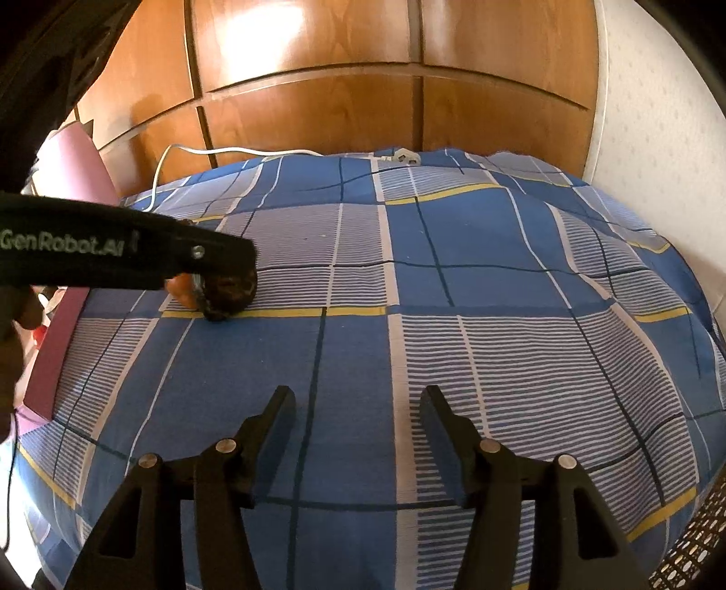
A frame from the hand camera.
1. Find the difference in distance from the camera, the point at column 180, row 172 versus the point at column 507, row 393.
The depth of the point at column 180, row 172 minus the depth of the point at column 507, row 393 comes out to 12.5 in.
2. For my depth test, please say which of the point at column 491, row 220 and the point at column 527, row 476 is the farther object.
Seen from the camera, of the point at column 491, row 220 and the point at column 527, row 476 the further one is the point at column 491, row 220.
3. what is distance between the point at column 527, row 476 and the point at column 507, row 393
The point at column 527, row 476 and the point at column 507, row 393 sit about 2.6 in from each other.
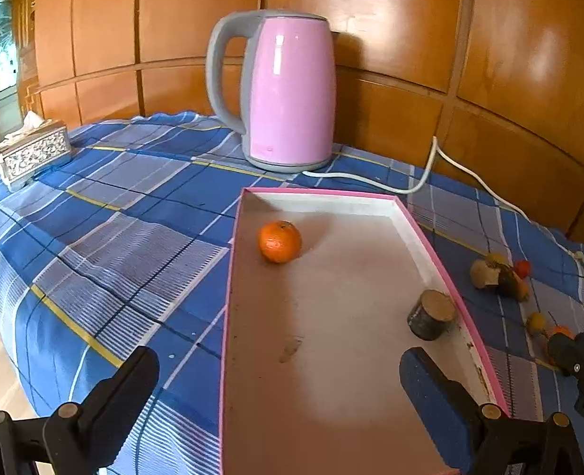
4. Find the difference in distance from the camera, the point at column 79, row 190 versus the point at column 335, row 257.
The depth of the point at column 79, row 190 minus the depth of the point at column 335, row 257 comes out to 3.6 in.
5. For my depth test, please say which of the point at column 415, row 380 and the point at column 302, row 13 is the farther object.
Seen from the camera, of the point at column 415, row 380 and the point at column 302, row 13 the further one is the point at column 302, row 13.
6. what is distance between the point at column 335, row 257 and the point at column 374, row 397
The point at column 335, row 257 and the point at column 374, row 397 sit about 5.7 in from each other.
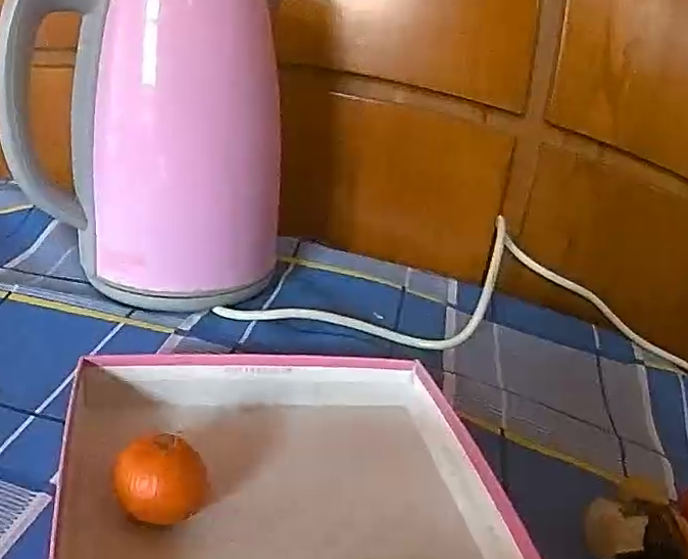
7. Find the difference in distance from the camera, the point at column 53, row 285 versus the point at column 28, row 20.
The depth of the point at column 53, row 285 minus the depth of the point at column 28, row 20 comes out to 3.9 in.
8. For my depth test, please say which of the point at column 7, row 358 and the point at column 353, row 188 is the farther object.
Seen from the camera, of the point at column 7, row 358 and the point at column 353, row 188 the further one is the point at column 353, row 188.
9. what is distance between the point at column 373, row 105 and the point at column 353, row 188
The point at column 373, row 105 and the point at column 353, row 188 sit about 3.1 in from each other.
